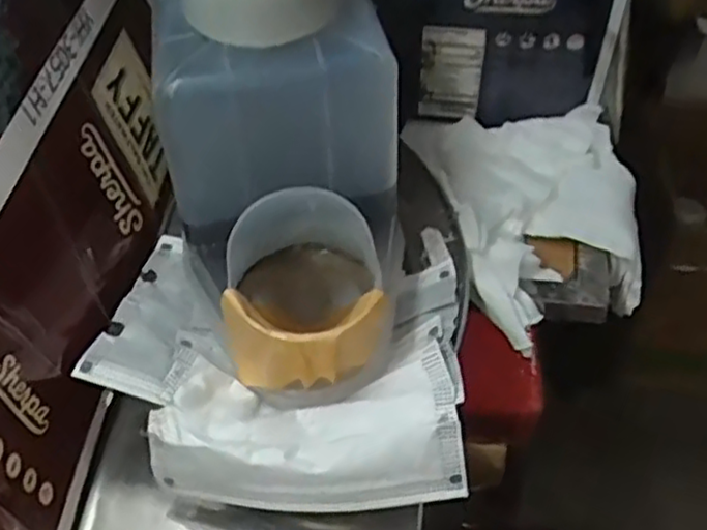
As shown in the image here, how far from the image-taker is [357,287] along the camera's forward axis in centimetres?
44.6

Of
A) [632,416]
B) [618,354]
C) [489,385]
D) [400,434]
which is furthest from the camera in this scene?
[632,416]

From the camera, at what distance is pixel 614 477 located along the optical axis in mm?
1430

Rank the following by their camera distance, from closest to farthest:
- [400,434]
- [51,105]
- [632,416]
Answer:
[400,434], [51,105], [632,416]

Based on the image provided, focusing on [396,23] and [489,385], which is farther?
[489,385]

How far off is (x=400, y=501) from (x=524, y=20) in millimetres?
339

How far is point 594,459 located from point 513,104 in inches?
40.42

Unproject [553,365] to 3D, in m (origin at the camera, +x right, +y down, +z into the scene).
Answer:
(0.343, 0.173, 1.291)

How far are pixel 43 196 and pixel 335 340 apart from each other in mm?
181

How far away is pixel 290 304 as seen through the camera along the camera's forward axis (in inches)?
17.49

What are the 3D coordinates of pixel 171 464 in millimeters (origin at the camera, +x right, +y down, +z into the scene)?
(-99, 108, 409)

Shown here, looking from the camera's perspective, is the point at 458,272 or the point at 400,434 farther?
the point at 458,272

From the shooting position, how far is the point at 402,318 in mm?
485

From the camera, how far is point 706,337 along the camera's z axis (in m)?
1.145

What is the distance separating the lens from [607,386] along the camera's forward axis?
1.302 metres

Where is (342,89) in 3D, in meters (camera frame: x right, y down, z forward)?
(-0.006, -0.095, 0.407)

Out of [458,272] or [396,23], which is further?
[396,23]

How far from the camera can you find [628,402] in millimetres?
1319

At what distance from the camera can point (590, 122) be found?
58.3 centimetres

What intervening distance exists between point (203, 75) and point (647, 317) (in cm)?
90.8

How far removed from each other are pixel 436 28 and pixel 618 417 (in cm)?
100.7

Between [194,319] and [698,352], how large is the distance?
3.129 feet

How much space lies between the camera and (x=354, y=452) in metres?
0.389
